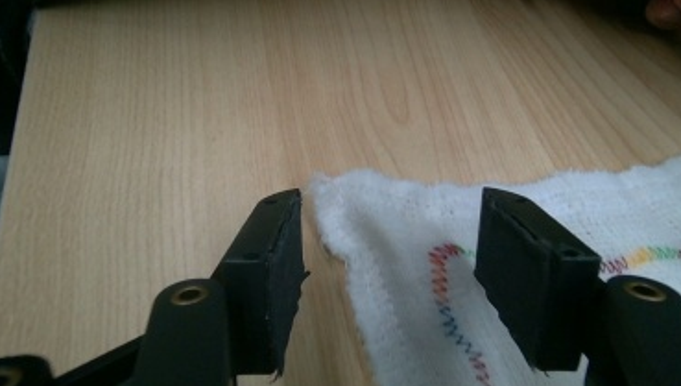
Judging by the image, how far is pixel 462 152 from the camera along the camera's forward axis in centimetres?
13.8

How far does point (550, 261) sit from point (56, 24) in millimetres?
185

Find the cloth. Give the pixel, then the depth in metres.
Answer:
[669,209], 0.131 metres

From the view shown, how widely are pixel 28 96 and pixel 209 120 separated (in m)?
0.061

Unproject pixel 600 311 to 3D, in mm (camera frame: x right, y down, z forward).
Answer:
(42, 19, 63)

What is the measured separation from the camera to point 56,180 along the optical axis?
126 millimetres

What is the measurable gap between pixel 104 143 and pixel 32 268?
1.67 inches

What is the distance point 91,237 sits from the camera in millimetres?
118

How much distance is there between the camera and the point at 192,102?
0.142m

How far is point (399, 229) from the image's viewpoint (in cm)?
12.3

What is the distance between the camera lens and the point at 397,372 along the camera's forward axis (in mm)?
105

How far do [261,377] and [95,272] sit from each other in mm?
55

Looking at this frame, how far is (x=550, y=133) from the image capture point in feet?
0.471

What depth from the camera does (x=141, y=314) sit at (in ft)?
0.357

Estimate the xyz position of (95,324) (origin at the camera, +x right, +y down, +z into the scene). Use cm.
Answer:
(-6.4, 3.4, 10.7)

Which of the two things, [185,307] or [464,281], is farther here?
[464,281]

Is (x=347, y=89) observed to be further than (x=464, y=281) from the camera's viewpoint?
Yes

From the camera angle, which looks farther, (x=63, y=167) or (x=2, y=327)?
(x=63, y=167)
